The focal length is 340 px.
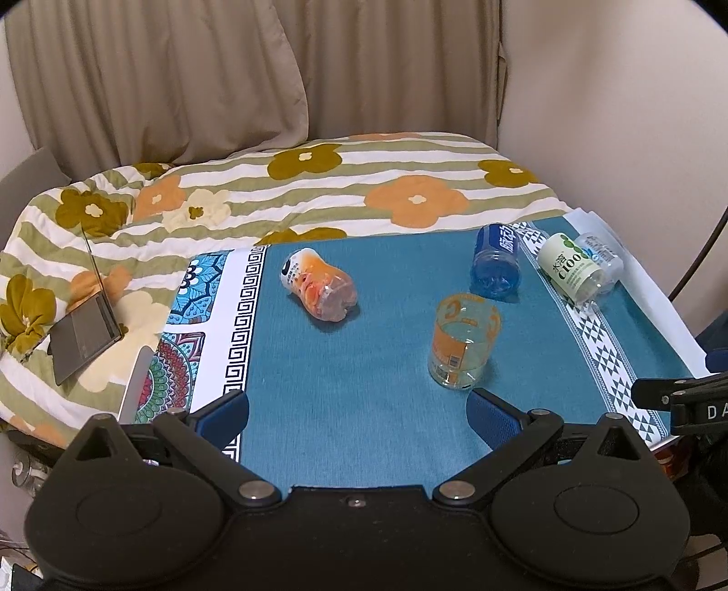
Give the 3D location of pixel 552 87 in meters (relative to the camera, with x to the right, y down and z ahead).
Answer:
(0.704, -0.828, 0.870)

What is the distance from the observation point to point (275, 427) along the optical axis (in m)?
0.312

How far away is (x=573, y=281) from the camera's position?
0.366m

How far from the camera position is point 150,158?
1262 millimetres

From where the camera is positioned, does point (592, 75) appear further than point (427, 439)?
Yes

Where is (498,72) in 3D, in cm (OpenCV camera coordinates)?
(60.9, -105.2, 109.3)

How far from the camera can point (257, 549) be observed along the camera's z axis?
4.5 centimetres

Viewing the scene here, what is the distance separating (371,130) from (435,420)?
141.9 centimetres

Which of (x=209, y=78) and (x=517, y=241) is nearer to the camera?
(x=517, y=241)

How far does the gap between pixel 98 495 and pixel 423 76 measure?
1616 mm

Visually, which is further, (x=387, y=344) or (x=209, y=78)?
(x=209, y=78)

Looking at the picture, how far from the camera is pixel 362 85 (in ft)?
3.974

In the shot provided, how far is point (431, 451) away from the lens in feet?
0.944

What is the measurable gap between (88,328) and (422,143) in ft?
4.115

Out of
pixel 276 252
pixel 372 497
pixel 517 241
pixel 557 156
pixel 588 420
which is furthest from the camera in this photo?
pixel 557 156

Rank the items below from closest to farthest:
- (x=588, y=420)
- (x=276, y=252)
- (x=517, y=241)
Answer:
1. (x=588, y=420)
2. (x=517, y=241)
3. (x=276, y=252)

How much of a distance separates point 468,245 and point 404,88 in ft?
3.843

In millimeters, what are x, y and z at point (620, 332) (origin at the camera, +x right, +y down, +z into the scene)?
(353, 23, 355)

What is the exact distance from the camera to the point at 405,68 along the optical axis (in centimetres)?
116.7

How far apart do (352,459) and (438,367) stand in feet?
0.388

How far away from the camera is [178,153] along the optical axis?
4.362ft

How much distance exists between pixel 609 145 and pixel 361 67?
1003 millimetres

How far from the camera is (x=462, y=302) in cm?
30.1
